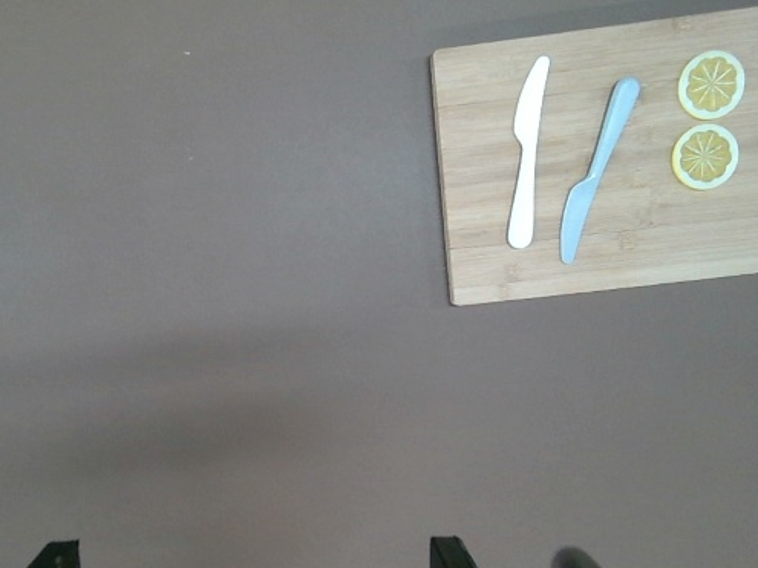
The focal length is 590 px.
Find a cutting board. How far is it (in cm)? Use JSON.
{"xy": [653, 230], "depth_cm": 55.4}
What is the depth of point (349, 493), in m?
0.62
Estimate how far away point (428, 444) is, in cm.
60.7
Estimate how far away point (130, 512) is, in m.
0.63
